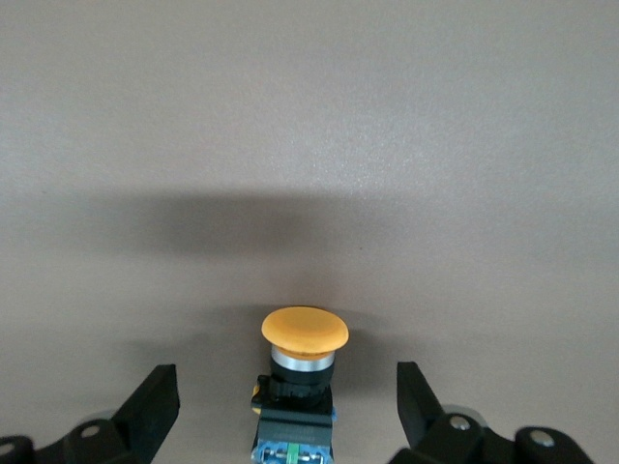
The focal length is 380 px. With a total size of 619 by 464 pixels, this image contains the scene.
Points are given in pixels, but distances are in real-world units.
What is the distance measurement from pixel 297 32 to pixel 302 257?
0.102 metres

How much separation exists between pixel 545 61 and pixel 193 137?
163mm

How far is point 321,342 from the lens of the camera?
15.6cm

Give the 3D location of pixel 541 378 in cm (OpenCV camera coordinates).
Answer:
(11.5, 7.3, 18.6)

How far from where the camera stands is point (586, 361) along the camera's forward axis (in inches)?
7.29

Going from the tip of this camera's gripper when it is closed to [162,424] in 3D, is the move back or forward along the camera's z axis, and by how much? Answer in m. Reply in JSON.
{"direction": "back", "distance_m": 0.030}

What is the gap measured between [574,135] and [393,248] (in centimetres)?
9.9

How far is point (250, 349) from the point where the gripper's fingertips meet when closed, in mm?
28

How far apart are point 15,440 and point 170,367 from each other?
0.168ft

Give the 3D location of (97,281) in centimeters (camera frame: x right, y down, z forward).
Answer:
(-10.3, 2.3, 17.9)

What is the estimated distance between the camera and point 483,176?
174mm

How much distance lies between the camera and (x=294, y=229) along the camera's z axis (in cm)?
17.7

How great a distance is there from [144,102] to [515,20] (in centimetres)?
17.1

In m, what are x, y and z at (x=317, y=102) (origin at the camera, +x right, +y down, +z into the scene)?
(0.003, -0.059, 0.169)

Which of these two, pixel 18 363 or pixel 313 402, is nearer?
pixel 313 402

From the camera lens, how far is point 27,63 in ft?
0.545

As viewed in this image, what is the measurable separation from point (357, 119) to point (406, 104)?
0.076 ft

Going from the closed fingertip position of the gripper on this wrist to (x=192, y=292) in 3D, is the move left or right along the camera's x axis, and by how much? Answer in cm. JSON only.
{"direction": "left", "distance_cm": 4.6}

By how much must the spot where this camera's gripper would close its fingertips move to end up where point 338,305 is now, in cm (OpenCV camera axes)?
(2.3, -2.5, 1.7)

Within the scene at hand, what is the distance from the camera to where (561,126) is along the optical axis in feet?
0.561

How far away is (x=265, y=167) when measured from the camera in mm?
173

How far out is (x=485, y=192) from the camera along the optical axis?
6.88 inches

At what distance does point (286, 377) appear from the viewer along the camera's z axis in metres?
0.160
